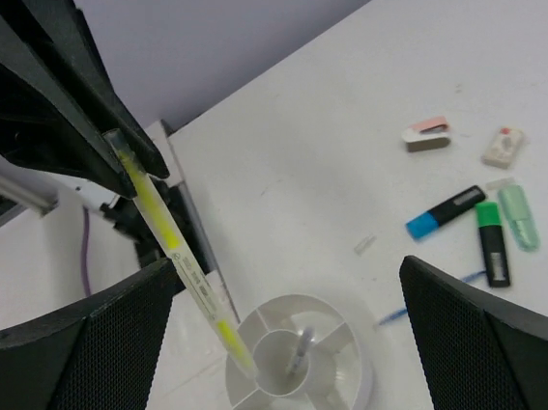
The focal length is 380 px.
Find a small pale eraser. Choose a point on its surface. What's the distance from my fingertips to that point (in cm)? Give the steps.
Where the fingertips would meet: pixel (288, 257), depth ≈ 14.9 cm
Small pale eraser: pixel (502, 151), depth ≈ 49.1 cm
Forward = object depth - fingertip depth = 49.1 - 14.9 = 34.2 cm
Right of the fingertips ≈ 27.5 cm
Down from the fingertips ≈ -9.5 cm
Distance = √(forward² + right² + down²) = √(34.2² + 27.5² + (-9.5)²) = 44.9 cm
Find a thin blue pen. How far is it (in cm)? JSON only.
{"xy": [386, 320], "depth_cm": 46.1}
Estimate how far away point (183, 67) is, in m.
0.740
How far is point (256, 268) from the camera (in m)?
0.560
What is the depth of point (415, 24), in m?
0.676
